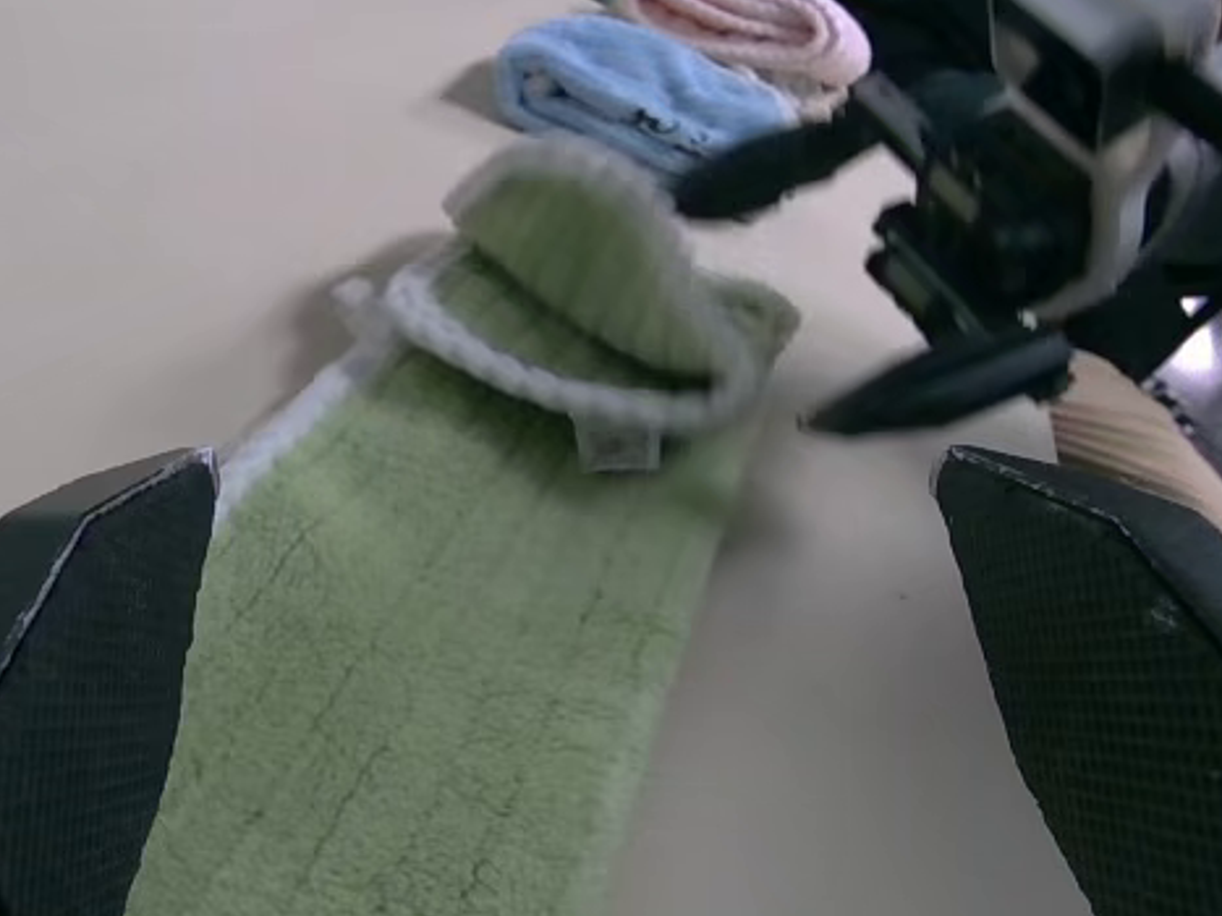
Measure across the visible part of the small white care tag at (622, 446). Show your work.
Actual size ≈ 2.2 cm
Edge pixels: (579, 446), (660, 446)
Apparent size = 660 - 579 = 81 px
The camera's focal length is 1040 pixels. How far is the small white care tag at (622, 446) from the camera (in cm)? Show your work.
Depth = focal length · actual size / apparent size = 1040 · 2.2 / 81 = 28.2 cm
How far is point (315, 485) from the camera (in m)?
0.233
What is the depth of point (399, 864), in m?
0.165
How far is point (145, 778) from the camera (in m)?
0.082
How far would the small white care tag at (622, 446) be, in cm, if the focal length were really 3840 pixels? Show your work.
Depth = focal length · actual size / apparent size = 3840 · 2.2 / 81 = 104.3 cm
